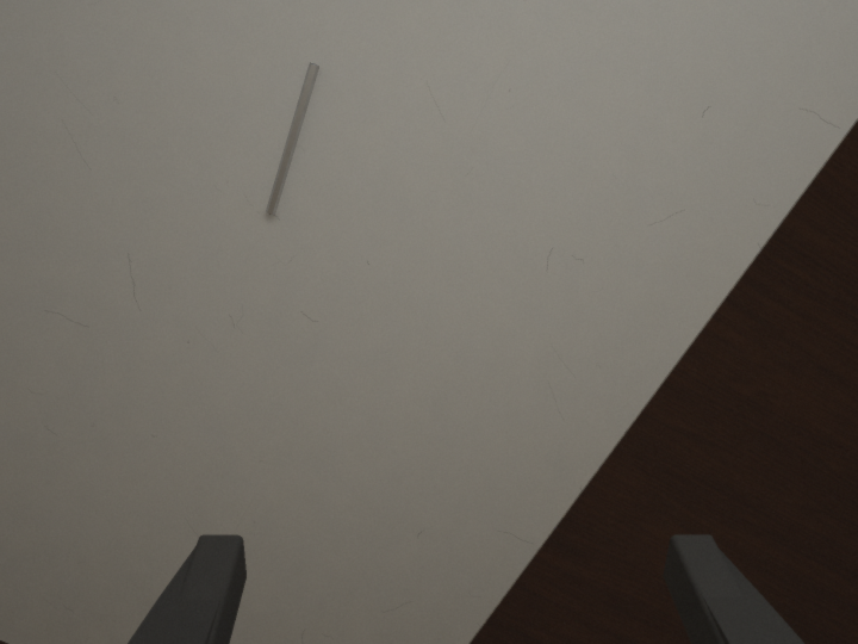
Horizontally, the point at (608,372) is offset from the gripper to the right.
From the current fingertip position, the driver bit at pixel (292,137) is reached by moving 6.3 centimeters to the left, 2.2 centimeters up and 26.7 centimeters forward.
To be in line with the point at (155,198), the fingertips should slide 13.3 centimeters to the left.
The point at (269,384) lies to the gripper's left.
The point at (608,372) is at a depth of 42.6 centimeters.
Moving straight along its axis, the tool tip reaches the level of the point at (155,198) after 26.9 centimeters.
